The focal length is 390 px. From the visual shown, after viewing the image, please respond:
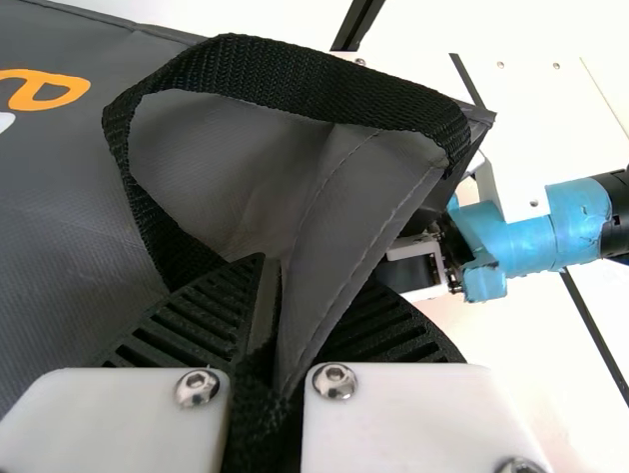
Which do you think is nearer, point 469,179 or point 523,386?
point 523,386

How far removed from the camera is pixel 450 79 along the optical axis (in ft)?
1.756

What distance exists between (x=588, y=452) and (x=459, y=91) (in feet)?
1.467

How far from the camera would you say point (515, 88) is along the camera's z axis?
1.906ft

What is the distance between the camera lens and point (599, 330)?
461 mm

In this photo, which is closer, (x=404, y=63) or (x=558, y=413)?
(x=558, y=413)

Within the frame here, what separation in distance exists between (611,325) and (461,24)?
1.395 ft

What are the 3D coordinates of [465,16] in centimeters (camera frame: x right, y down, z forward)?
(19.6, -28.4, 49.5)

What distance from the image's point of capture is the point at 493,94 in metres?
0.556

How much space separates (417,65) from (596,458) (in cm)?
49.4

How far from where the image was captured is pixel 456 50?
1.825ft

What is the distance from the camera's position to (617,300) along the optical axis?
0.492 meters

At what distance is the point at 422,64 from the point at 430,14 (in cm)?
6.6

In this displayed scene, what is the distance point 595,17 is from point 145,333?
771 mm

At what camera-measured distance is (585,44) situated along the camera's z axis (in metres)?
0.648

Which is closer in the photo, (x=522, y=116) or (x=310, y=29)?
(x=310, y=29)

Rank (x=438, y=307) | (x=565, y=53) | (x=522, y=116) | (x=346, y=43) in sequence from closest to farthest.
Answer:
(x=438, y=307), (x=346, y=43), (x=522, y=116), (x=565, y=53)

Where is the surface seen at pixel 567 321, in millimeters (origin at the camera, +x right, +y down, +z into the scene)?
(294, 98, 449)

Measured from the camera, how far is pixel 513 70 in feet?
1.956

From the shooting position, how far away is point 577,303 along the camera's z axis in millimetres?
465

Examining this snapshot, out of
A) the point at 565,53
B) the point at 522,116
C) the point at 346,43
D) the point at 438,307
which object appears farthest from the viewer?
the point at 565,53

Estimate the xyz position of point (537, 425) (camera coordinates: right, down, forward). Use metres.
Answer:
(0.221, 0.187, 0.384)

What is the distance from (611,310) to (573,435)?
17.6 cm
